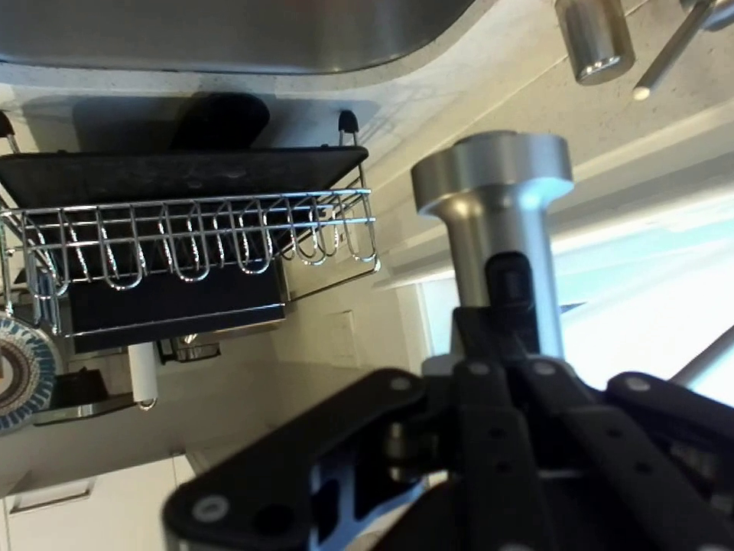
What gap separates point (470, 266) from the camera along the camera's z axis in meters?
0.163

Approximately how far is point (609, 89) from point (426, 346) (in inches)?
18.15

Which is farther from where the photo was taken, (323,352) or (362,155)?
(323,352)

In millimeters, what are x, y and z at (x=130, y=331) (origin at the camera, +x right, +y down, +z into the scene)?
(-317, 76, 757)

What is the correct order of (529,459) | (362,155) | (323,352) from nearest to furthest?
(529,459)
(362,155)
(323,352)

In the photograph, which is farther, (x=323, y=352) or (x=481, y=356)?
(x=323, y=352)

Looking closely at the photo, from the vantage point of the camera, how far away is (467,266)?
16.5cm

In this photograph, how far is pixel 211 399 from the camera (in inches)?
65.61

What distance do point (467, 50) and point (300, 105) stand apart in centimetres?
16.0

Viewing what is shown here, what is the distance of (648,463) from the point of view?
88 millimetres

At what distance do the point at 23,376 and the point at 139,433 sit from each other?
0.354m

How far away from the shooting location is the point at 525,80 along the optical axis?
1.804ft

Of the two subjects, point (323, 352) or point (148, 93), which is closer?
point (148, 93)

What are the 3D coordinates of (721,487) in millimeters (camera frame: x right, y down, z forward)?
(66, 39, 103)

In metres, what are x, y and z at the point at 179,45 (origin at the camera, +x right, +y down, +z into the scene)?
(-0.151, -0.185, 0.454)

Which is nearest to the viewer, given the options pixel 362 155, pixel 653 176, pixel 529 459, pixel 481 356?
pixel 529 459

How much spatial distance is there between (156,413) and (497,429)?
1.707 meters

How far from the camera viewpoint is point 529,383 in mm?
120

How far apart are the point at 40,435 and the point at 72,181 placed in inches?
55.09

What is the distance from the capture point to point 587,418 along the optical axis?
10.0 centimetres

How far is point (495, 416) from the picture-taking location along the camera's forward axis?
100mm

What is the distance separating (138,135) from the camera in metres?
0.547

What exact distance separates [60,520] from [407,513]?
5.096 feet
